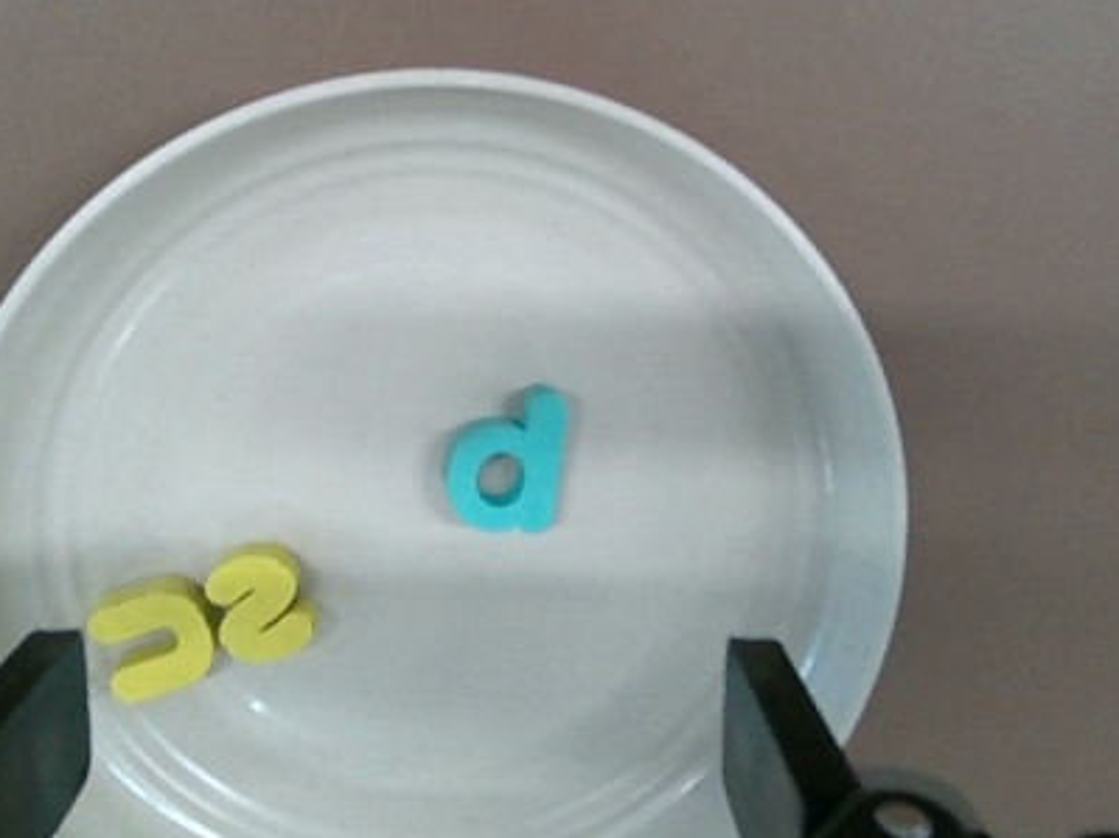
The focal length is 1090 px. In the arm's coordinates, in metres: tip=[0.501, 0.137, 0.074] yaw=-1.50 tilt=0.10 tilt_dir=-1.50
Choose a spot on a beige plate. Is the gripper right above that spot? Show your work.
Beige plate: at (705, 236)
Where the gripper would land: (399, 498)
Gap right in the picture ≈ 0.064 m
Gap up in the picture ≈ 0.059 m
Picture right, in the arm's axes = (cos(yaw), sin(yaw)) = (cos(-1.50), sin(-1.50)) = (0.071, -0.997)
Picture up, in the arm's axes = (-sin(yaw), cos(yaw)) = (0.997, 0.071)
Move = gap right · picture right + gap up · picture up = 0.064 · (0.071, -0.997) + 0.059 · (0.997, 0.071) = (0.063, -0.060) m
Goal = tip + move = (0.501, 0.137) + (0.063, -0.060) = (0.564, 0.077) m
Distance to move = √(0.063² + (-0.060)²) = 0.087 m
Lined up (within 0.02 m)? 0.087 ≥ 0.02, so no
